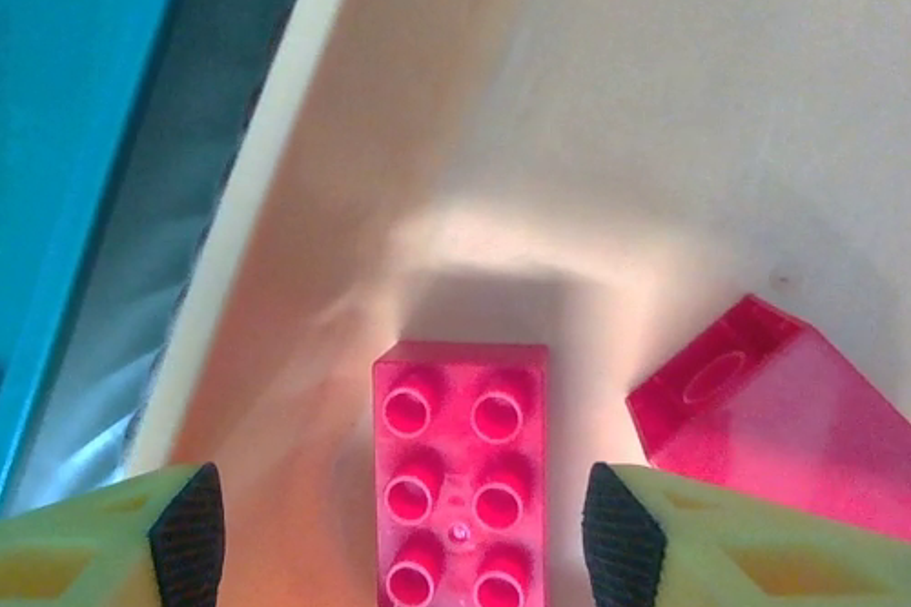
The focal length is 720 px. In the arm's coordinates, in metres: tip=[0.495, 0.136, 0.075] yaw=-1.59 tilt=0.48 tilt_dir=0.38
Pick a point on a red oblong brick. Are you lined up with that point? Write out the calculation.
Red oblong brick: pixel (461, 493)
Spot straight below the gripper: (443, 421)
Offset right in the picture ≈ 0.003 m
Offset up in the picture ≈ -0.013 m
Picture right, in the arm's axes = (cos(yaw), sin(yaw)) = (cos(-1.59), sin(-1.59)) = (-0.019, -1.000)
Picture up, in the arm's axes = (-sin(yaw), cos(yaw)) = (1.000, -0.019)
Move = offset right × picture right + offset up × picture up = 0.003 × (-0.019, -1.000) + (-0.013) × (1.000, -0.019) = (-0.013, -0.003) m
Goal = tip + move = (0.495, 0.136) + (-0.013, -0.003) = (0.482, 0.133) m
Distance to move = √((-0.013)² + (-0.003)²) = 0.013 m
Lined up (within 0.02 m)? 0.013 < 0.02, so yes
